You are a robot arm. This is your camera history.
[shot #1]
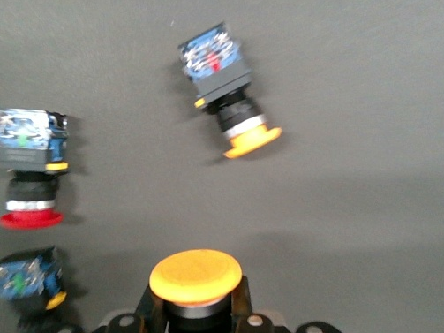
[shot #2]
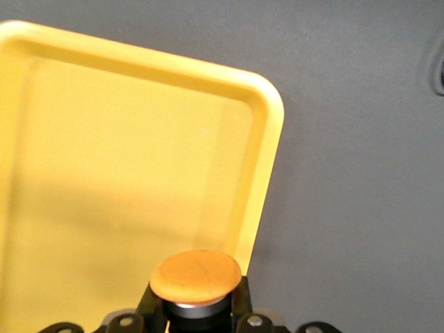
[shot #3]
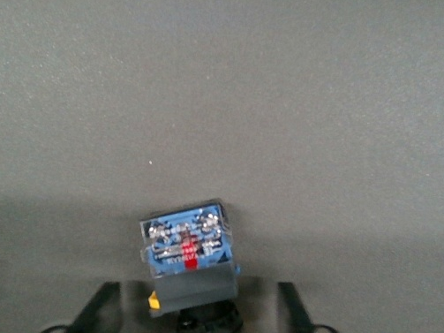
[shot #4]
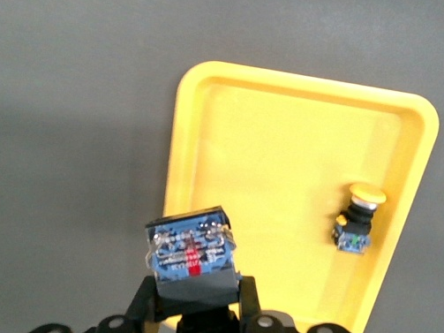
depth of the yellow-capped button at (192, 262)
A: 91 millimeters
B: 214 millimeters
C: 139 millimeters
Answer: C: 139 millimeters
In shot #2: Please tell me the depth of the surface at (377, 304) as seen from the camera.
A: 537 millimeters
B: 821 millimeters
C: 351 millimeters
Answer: C: 351 millimeters
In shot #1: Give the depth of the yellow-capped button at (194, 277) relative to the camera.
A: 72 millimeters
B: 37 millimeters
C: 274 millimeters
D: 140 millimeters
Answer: D: 140 millimeters
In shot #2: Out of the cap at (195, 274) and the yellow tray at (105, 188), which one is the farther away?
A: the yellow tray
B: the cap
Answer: A: the yellow tray
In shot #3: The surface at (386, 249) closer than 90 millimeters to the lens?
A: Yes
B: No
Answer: B: No
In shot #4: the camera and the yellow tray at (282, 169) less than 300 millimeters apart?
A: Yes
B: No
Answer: B: No
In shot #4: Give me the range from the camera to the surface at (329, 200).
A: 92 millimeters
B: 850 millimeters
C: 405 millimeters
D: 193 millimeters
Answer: C: 405 millimeters
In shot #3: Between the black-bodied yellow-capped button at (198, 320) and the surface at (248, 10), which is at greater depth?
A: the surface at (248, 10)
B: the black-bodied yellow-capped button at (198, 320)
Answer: A: the surface at (248, 10)
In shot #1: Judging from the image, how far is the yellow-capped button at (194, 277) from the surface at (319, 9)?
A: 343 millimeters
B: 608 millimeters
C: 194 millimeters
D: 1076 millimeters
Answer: C: 194 millimeters
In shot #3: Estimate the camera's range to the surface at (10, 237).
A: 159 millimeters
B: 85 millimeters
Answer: A: 159 millimeters
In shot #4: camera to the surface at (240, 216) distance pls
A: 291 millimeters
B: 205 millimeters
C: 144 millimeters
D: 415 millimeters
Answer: D: 415 millimeters
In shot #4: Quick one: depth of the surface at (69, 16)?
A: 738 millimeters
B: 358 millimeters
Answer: B: 358 millimeters
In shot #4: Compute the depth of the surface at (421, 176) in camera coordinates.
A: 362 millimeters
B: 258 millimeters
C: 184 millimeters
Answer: A: 362 millimeters
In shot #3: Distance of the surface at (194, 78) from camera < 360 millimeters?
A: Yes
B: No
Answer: A: Yes
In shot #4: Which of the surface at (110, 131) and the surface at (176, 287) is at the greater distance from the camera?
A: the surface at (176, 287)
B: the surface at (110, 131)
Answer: B: the surface at (110, 131)
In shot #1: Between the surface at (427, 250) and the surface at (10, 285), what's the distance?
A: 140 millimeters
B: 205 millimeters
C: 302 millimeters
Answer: C: 302 millimeters
